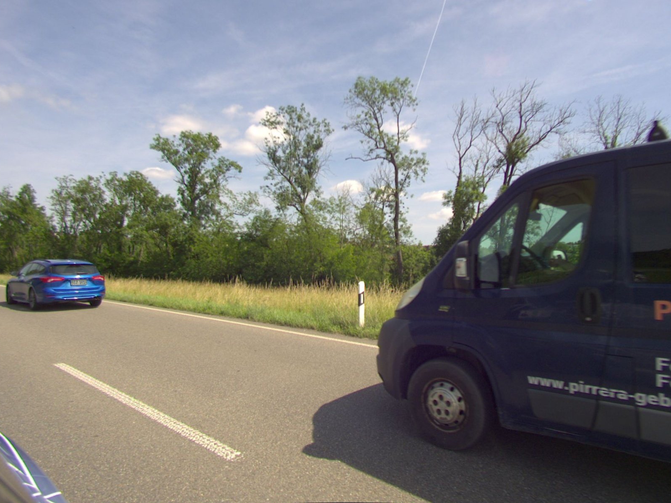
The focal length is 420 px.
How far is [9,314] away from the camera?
38.9 ft

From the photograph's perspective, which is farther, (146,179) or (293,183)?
(146,179)

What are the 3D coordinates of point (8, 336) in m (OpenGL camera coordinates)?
(-6.30, -1.59, -8.28)

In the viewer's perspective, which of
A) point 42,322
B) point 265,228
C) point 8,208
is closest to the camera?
point 42,322

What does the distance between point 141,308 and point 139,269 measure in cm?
5183

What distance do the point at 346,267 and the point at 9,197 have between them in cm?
7049

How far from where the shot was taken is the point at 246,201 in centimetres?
5970

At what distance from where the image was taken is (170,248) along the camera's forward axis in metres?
64.3

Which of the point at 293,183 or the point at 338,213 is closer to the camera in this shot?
the point at 338,213

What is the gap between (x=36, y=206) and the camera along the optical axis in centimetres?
7772

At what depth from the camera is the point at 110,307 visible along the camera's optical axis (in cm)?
1256

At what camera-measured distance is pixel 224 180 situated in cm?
5704

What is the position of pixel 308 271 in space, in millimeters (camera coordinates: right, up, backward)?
(-3145, -2243, -47976)

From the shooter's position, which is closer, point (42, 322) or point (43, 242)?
point (42, 322)

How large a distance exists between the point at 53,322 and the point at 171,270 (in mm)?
46042

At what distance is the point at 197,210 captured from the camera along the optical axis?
57.5 metres

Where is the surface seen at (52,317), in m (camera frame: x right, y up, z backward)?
(-7.30, -1.65, -11.06)

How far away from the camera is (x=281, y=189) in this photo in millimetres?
44576

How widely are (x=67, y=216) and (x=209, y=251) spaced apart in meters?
32.5

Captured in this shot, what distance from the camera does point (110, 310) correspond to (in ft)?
40.8

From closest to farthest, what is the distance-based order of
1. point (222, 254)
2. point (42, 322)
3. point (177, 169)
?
point (42, 322) → point (222, 254) → point (177, 169)

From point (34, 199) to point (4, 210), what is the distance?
16.9ft

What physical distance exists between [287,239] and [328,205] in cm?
615
